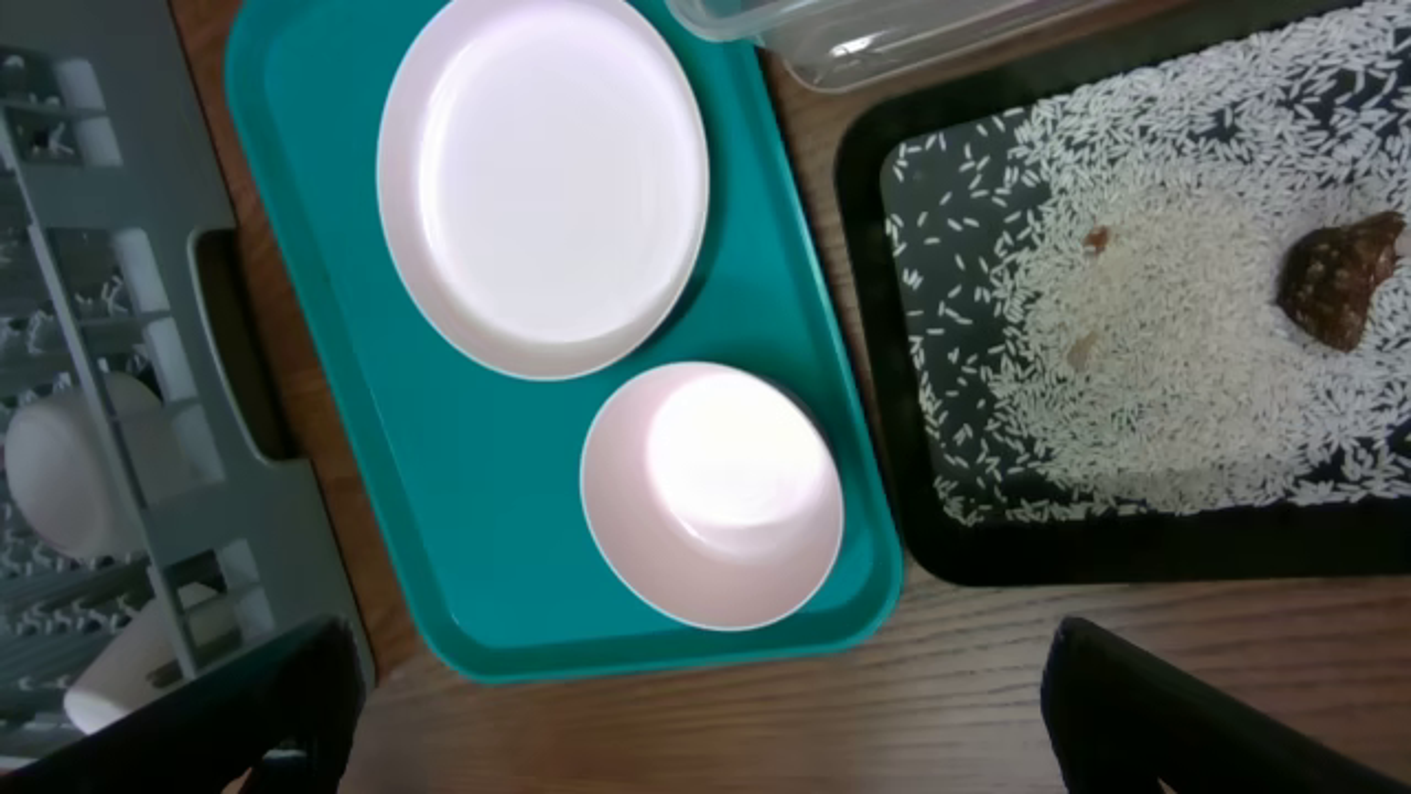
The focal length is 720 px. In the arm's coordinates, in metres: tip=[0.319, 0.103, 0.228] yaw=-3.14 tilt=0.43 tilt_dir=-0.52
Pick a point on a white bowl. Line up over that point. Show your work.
White bowl: at (713, 488)
Where the gripper would land: (903, 366)
Error right in the picture ≈ -0.087 m
Error up in the picture ≈ -0.068 m
Picture right, in the arm's axes = (cos(yaw), sin(yaw)) = (cos(-3.14), sin(-3.14)) = (-1.000, -0.002)
Picture up, in the arm's axes = (-sin(yaw), cos(yaw)) = (0.002, -1.000)
Move = error right × picture right + error up × picture up = -0.087 × (-1.000, -0.002) + (-0.068) × (0.002, -1.000) = (0.087, 0.068) m
Goal = tip + move = (0.319, 0.103) + (0.087, 0.068) = (0.406, 0.171) m
Length of the move = √(0.087² + 0.068²) = 0.110 m
Lined up before the move (within 0.02 m)? 0.110 ≥ 0.02, so no
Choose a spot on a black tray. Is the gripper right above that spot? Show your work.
Black tray: at (1275, 541)
Where the gripper would land: (903, 366)
Error right in the picture ≈ 0.138 m
Error up in the picture ≈ -0.053 m
Picture right, in the arm's axes = (cos(yaw), sin(yaw)) = (cos(-3.14), sin(-3.14)) = (-1.000, -0.002)
Picture up, in the arm's axes = (-sin(yaw), cos(yaw)) = (0.002, -1.000)
Move = error right × picture right + error up × picture up = 0.138 × (-1.000, -0.002) + (-0.053) × (0.002, -1.000) = (-0.138, 0.053) m
Goal = tip + move = (0.319, 0.103) + (-0.138, 0.053) = (0.181, 0.156) m
Length of the move = √((-0.138)² + 0.053²) = 0.148 m
Lined up (within 0.02 m)? 0.148 ≥ 0.02, so no
